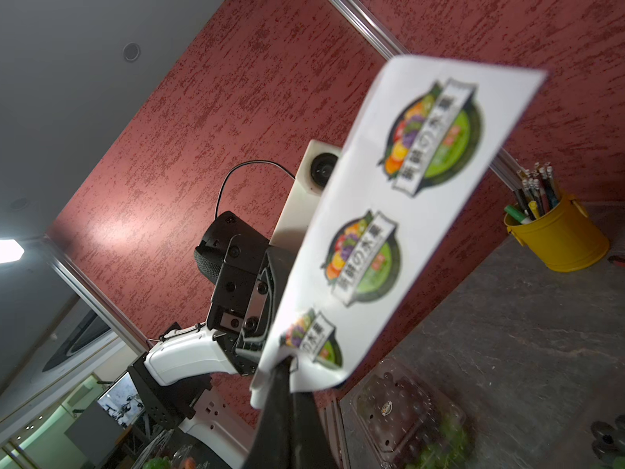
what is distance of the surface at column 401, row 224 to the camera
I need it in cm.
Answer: 6.4 centimetres.
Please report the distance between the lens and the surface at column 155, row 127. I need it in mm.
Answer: 694 millimetres.
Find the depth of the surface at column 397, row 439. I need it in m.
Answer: 0.432 metres.
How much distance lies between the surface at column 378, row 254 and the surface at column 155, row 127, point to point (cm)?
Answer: 82.9 centimetres.
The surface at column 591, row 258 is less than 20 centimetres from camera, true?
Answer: No.
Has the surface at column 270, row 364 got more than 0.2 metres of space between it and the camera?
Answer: No.
